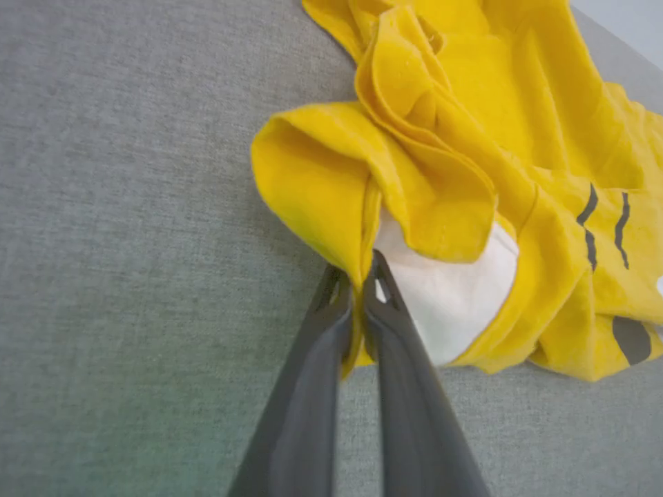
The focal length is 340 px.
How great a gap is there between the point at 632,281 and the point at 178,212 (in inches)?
8.32

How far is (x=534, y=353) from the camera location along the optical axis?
0.14 m

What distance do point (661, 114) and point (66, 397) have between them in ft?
1.52

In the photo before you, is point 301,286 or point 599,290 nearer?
point 301,286

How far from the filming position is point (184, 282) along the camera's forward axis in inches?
4.21

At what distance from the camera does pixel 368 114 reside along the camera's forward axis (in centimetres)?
10.0

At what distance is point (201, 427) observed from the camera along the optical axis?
10.1cm

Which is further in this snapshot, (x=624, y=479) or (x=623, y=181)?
(x=623, y=181)

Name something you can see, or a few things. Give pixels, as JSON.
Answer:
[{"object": "garment", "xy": [525, 173]}]

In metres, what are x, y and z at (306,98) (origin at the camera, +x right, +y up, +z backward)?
(-0.010, 0.063, -0.138)

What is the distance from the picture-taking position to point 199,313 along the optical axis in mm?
107

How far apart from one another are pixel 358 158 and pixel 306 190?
16 mm

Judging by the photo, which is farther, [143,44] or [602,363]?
[602,363]

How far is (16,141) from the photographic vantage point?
9.9cm

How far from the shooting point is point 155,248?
0.11m

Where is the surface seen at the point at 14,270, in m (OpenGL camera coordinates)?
(-0.087, -0.006, -0.093)

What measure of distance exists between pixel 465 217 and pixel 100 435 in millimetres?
118

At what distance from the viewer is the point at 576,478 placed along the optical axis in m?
0.15
